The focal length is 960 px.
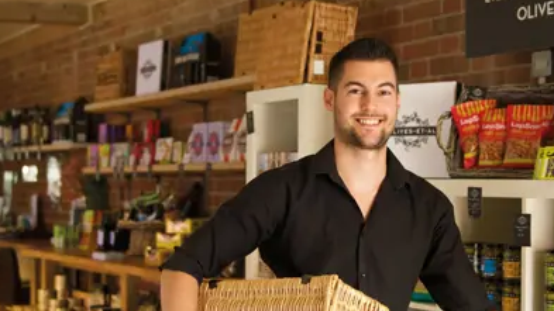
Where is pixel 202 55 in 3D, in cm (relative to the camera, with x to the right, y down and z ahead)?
(-39, -53, 510)

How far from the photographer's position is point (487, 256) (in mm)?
2999

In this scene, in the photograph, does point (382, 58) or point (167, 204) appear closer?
point (382, 58)

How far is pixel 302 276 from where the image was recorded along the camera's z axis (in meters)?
1.99

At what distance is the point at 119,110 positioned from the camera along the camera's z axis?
6.24 meters

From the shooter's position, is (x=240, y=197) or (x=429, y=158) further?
(x=429, y=158)

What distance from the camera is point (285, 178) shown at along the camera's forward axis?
214 cm

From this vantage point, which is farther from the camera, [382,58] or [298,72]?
[298,72]

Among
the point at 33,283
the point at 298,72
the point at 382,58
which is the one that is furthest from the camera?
the point at 33,283

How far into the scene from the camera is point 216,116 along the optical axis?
5.42 meters

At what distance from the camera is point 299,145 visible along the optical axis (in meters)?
3.89

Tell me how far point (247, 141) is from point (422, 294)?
129 cm

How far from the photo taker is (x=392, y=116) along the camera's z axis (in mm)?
2061

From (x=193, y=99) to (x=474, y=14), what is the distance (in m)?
2.27

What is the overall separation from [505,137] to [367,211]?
3.22 ft

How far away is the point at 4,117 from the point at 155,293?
3.55 metres

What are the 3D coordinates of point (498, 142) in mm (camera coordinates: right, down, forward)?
(695, -40, 2993)

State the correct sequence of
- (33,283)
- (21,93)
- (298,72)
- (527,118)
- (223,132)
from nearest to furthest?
(527,118) < (298,72) < (223,132) < (33,283) < (21,93)

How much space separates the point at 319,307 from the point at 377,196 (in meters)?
0.47

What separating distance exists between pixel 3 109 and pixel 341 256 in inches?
295

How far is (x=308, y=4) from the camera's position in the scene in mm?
3917

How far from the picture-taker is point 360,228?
212 centimetres

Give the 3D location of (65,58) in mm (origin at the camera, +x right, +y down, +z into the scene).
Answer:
(-1638, -752, 7573)
